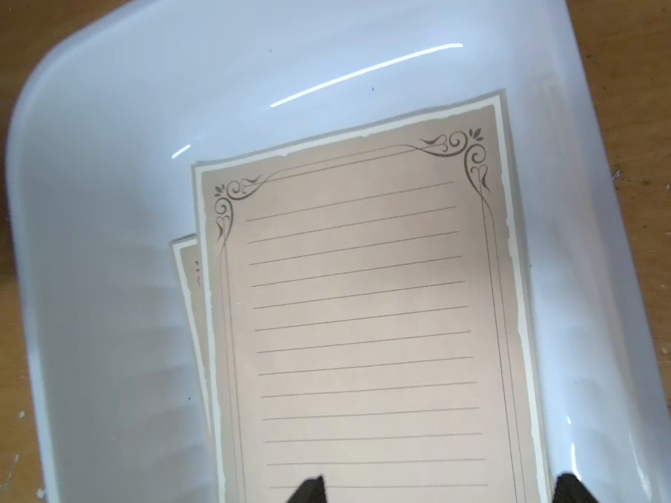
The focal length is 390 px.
The vector from pixel <327, 460> to the top sheet at <365, 323> has a length of 2.9 inches.
The distance from pixel <388, 150> to pixel <442, 120> is 1.2 inches.
The image puts the top sheet at <365, 323> at a depth of 8.2 inches.
Pixel <112, 91> lies at roughly 8.8 inches from the camera.
The scene depth at pixel <388, 150> is 8.2 inches.
Going straight from pixel <631, 43> to pixel <304, 306> covers 8.1 inches.
